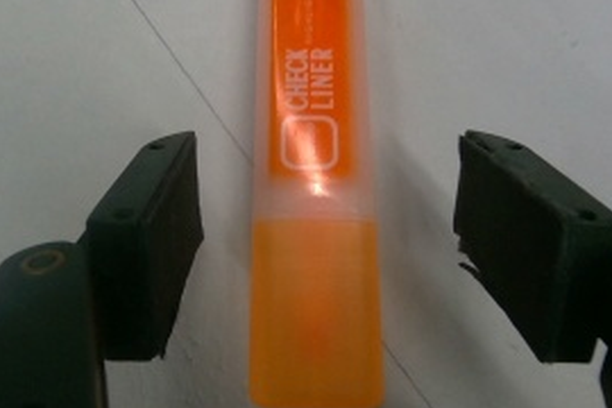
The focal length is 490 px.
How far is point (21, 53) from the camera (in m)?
0.129
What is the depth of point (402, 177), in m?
0.120
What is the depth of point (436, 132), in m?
0.123
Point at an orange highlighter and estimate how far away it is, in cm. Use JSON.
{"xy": [316, 332], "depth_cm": 9.4}
